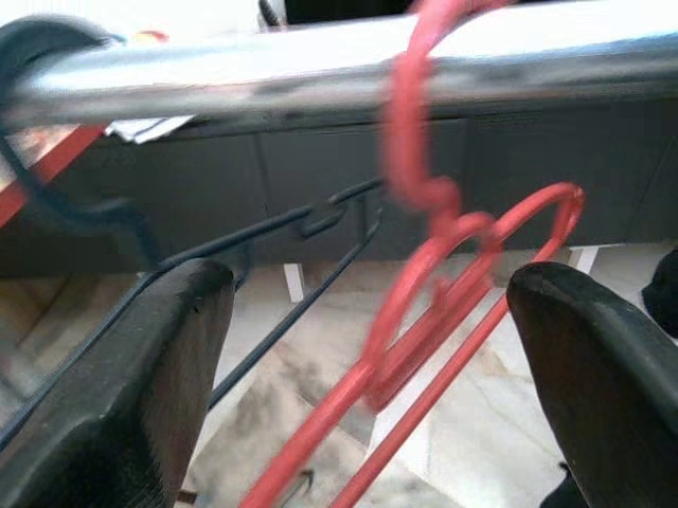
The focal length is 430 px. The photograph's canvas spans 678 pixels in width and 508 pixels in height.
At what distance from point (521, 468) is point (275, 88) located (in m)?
0.88

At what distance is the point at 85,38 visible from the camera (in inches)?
5.18

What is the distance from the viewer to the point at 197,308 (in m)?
0.08

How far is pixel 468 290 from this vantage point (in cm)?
19.5

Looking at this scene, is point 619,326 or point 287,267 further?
point 287,267

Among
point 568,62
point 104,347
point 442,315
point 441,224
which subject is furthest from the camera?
point 442,315

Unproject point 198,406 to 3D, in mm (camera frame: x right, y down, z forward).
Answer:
(-27, 28, 81)

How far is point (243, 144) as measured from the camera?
774 mm

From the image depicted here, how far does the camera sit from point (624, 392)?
0.06 m

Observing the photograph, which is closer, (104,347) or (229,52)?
(104,347)

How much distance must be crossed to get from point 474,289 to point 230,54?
0.14m

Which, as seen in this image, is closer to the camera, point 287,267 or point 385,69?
point 385,69

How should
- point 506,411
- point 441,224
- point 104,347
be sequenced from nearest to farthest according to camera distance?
point 104,347
point 441,224
point 506,411

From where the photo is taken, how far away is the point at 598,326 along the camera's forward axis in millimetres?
70

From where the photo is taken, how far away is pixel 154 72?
123mm

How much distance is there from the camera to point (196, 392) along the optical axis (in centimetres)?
7.8

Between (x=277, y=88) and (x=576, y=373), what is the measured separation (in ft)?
0.34

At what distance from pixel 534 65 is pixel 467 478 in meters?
0.84

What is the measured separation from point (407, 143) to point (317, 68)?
32 mm

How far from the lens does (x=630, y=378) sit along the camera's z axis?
0.06m

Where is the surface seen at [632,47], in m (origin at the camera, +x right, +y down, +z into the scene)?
(0.073, -0.052, 0.109)

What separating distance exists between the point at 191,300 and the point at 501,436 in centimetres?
91.0

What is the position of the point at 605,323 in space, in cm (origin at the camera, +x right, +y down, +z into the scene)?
(4.2, 1.1, 6.9)
